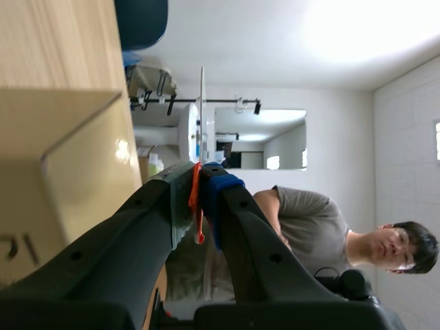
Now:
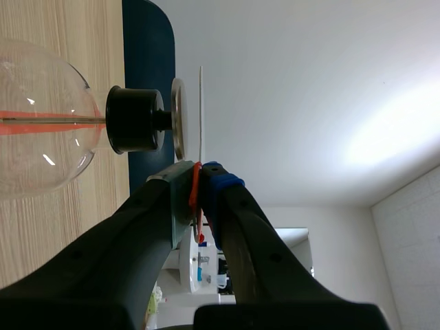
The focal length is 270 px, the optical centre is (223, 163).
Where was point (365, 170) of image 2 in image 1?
[377, 47]
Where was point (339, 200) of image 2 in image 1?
[342, 82]
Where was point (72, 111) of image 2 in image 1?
out of view
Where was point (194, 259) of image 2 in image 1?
[193, 136]
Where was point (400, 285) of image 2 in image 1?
[383, 165]
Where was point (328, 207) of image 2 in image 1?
[329, 90]
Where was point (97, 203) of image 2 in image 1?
[80, 32]
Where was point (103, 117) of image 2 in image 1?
out of view
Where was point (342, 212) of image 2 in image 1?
[343, 95]
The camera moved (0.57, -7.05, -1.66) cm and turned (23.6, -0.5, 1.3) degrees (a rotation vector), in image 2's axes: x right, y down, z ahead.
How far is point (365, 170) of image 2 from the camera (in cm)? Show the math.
Same point in image 1: (377, 47)
Lens distortion: small
With the camera's turn undone = (377, 47) rotated by (-23.6, 0.5, -1.3) degrees = (366, 161)
Parallax in y = 161 - 170 = -9 px, too small to triangulate
Depth by eye ≈ 190.4 cm
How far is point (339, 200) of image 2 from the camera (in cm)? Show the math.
Same point in image 1: (342, 82)
Lens distortion: small
With the camera's turn undone = (342, 82) rotated by (-23.6, 0.5, -1.3) degrees = (340, 193)
Parallax in y = 193 - 200 = -7 px, too small to triangulate
Depth by eye ≈ 241.0 cm
